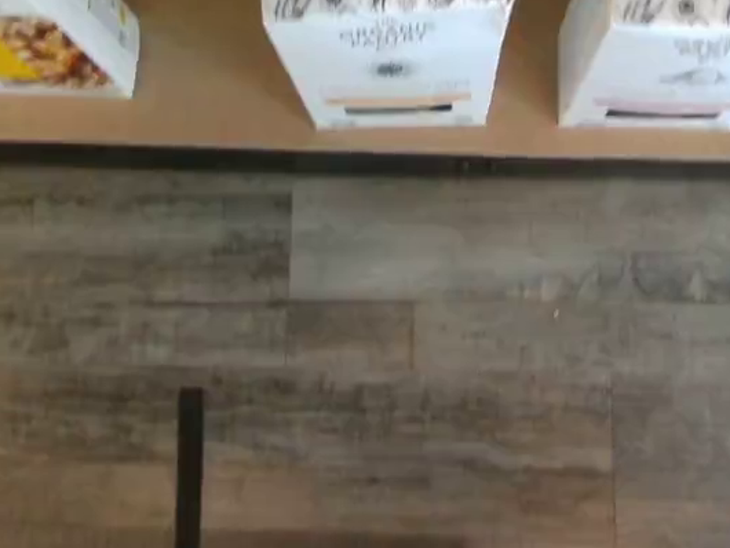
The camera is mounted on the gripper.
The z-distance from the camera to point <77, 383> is 653 mm.
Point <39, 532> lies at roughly 642 mm from the camera.
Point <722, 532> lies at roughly 595 mm from the camera.
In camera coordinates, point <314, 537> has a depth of 622 mm.
